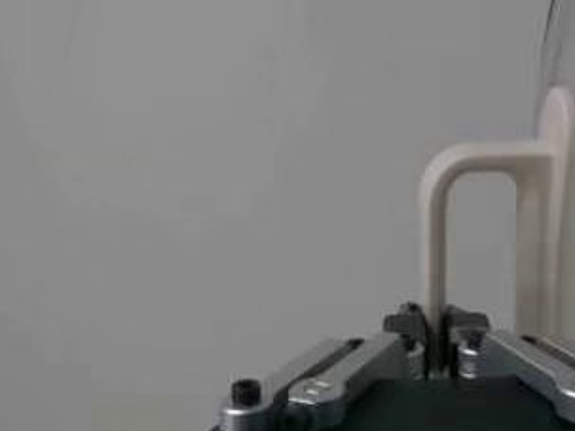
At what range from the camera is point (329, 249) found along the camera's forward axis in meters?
0.588

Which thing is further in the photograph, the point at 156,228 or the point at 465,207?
the point at 156,228

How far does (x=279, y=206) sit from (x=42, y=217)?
0.216m

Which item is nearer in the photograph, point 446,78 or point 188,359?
point 446,78

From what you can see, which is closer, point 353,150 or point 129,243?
point 353,150

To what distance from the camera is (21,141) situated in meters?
0.588

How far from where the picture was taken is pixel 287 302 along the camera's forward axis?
613mm

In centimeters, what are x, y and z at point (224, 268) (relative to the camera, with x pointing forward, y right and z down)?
(60.9, -5.5, 4.9)

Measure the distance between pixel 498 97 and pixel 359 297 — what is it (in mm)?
227

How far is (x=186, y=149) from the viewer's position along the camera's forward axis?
0.573m

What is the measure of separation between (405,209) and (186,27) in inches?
9.66

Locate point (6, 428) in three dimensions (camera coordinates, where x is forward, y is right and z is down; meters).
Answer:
(0.703, -0.279, 0.213)

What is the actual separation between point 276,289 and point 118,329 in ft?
0.523

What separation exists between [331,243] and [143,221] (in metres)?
0.172

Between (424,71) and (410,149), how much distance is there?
70mm

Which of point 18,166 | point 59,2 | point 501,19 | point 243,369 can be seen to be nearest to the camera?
point 501,19

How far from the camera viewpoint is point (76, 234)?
2.023 feet

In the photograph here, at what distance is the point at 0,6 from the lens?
0.547 m

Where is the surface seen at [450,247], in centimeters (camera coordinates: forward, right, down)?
(57.4, 15.3, 3.0)

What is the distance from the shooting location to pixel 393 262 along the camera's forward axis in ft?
1.915

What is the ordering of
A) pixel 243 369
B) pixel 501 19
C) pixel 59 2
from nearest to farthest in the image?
pixel 501 19 → pixel 59 2 → pixel 243 369

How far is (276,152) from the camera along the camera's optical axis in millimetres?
563

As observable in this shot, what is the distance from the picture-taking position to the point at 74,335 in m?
0.655
